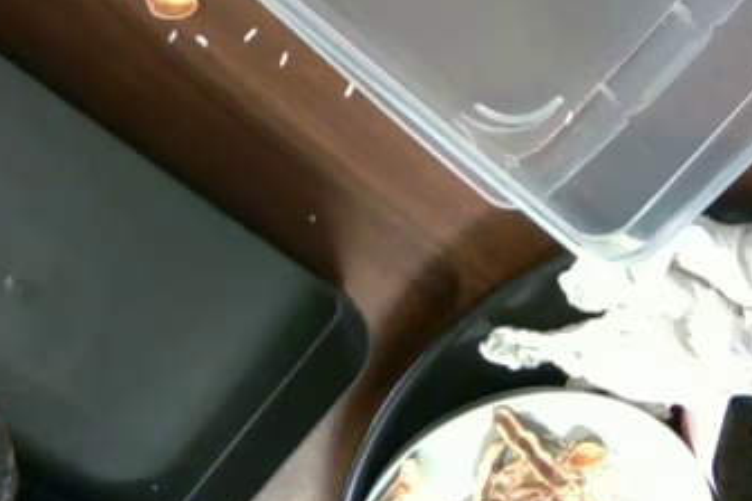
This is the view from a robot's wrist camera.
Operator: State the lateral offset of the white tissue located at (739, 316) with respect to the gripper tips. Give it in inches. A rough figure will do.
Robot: 6 right
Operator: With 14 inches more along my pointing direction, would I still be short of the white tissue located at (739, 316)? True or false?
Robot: false
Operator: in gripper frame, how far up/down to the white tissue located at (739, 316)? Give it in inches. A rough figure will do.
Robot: 5 down
